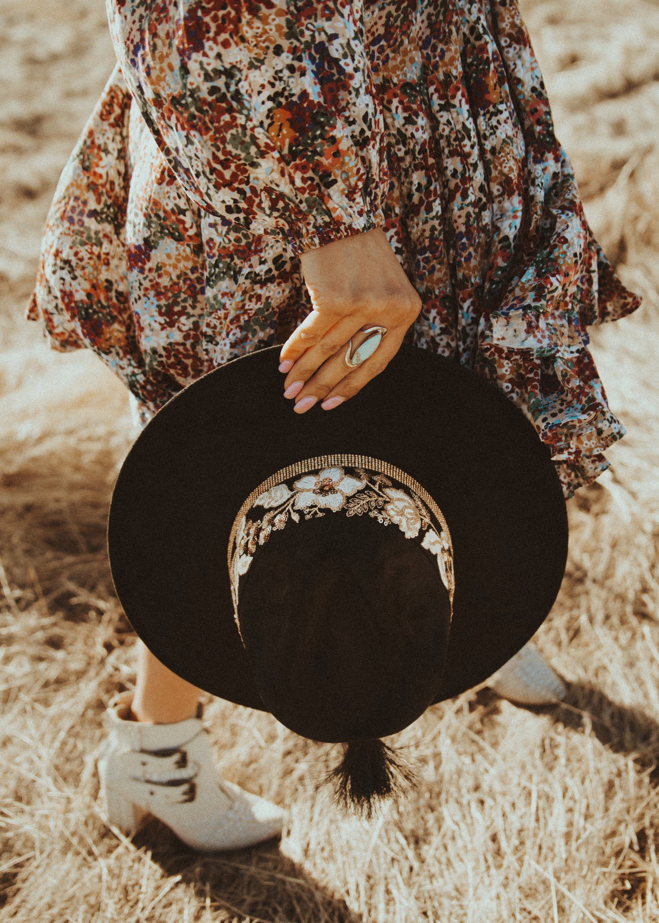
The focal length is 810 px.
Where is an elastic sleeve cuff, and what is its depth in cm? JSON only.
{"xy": [329, 233], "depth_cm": 57.5}
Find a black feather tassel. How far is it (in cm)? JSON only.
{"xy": [369, 776], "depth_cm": 69.5}
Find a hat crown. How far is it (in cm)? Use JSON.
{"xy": [342, 596], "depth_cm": 59.8}
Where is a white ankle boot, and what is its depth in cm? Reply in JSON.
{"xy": [178, 785], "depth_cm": 94.1}
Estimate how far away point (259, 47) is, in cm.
52.7
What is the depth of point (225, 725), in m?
1.189
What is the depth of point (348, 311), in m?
0.577
